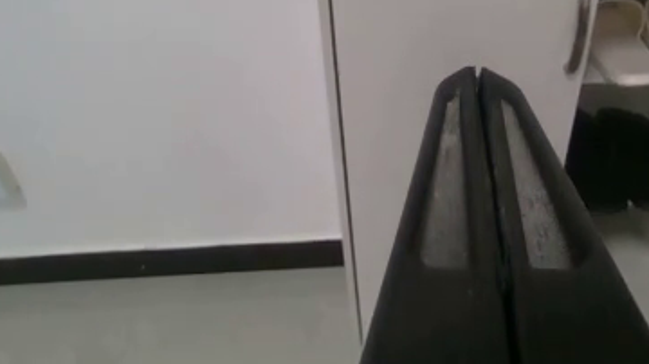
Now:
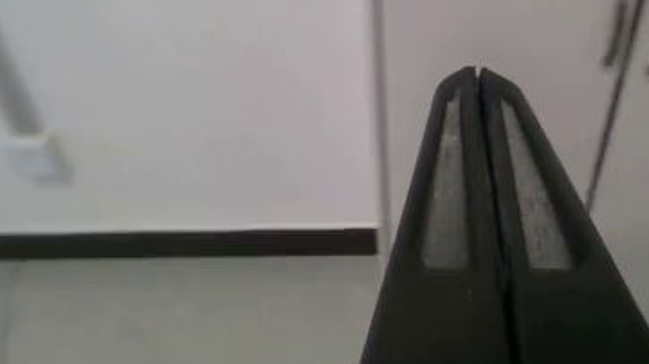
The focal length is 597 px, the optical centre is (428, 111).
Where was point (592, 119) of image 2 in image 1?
[558, 127]
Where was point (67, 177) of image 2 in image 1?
[16, 200]
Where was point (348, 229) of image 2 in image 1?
[313, 242]
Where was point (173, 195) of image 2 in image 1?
[132, 214]
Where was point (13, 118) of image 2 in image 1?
out of view
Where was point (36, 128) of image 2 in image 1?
out of view
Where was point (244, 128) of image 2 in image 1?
[203, 143]
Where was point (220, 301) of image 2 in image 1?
[185, 322]
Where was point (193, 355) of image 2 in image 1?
out of view
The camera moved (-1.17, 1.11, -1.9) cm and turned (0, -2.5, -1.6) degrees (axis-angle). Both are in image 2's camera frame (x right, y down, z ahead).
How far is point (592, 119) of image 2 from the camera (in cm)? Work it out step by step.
Same point in image 1: (558, 127)
Lens distortion: small
Without the rotation = (558, 127) rotated by (0, 2.5, 1.6) degrees = (585, 131)
Shift in y = 131 - 119 = 12 px
Pixels from centre = 131 - 111 = 20 px
Depth = (focal length * move down - pixels from centre * move ahead) / shift = (597 * 1.11 - 20 * (-1.9)) / 12 = (662.67 - (-38)) / 12 = 700.67 / 12 = 58.4 cm
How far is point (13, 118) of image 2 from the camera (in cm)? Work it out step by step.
Same point in image 1: out of view, so can't triangulate
Depth by eye ~ 81.8 cm
